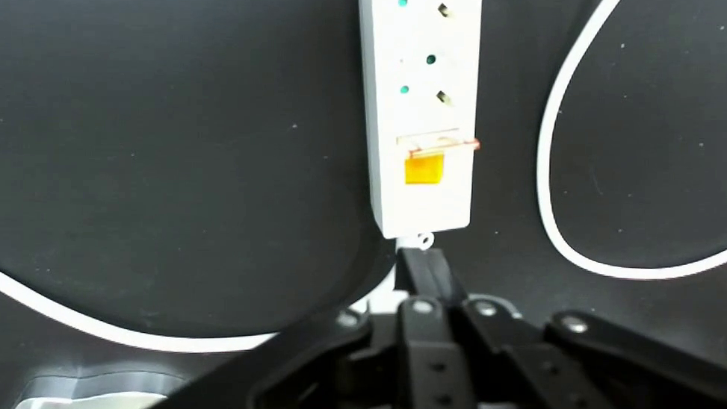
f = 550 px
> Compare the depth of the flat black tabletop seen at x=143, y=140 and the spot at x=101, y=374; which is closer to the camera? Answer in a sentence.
Between the flat black tabletop seen at x=143, y=140 and the spot at x=101, y=374, the one that comes first in depth is the flat black tabletop seen at x=143, y=140.
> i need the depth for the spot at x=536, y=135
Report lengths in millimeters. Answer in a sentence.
The distance between the lens and the spot at x=536, y=135 is 333 millimeters.
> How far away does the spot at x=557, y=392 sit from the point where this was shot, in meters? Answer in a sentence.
Looking through the camera, the spot at x=557, y=392 is about 0.092 meters away.
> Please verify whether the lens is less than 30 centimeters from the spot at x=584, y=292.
no
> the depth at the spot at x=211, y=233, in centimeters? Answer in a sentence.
In this image, the depth of the spot at x=211, y=233 is roughly 32.7 centimeters.
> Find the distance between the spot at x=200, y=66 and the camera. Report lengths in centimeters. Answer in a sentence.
The distance between the lens and the spot at x=200, y=66 is 27.7 centimeters.
